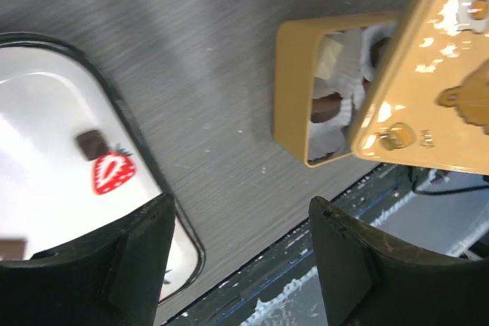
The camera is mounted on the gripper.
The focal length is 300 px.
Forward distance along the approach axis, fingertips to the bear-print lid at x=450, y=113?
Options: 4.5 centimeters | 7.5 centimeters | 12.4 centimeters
4.5 centimeters

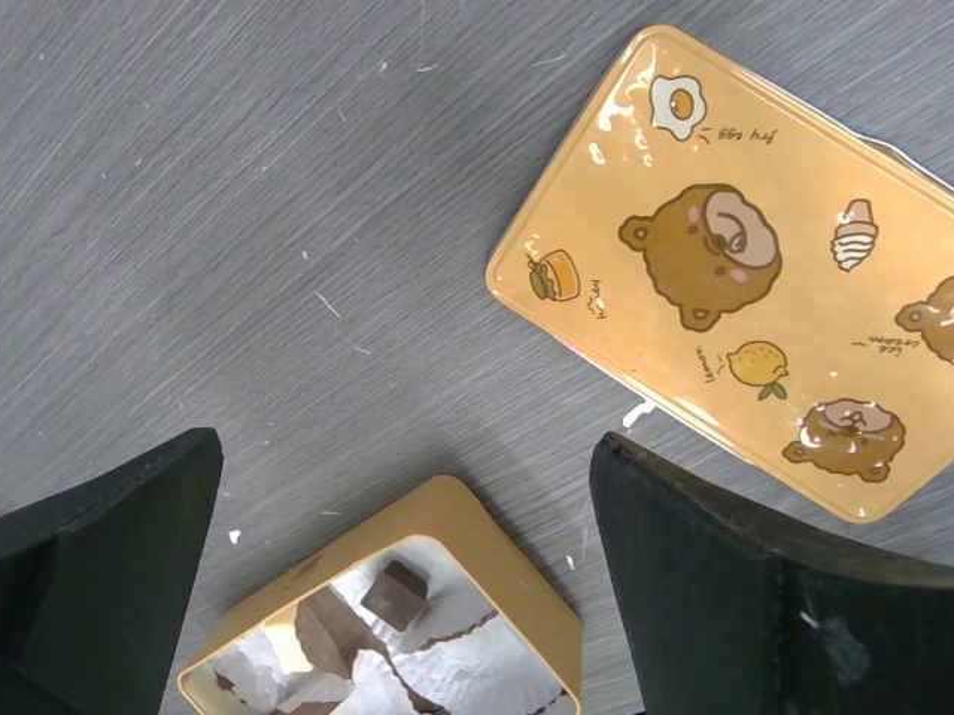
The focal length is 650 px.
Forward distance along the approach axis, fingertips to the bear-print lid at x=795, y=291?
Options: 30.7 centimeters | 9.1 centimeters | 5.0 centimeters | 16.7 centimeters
9.1 centimeters

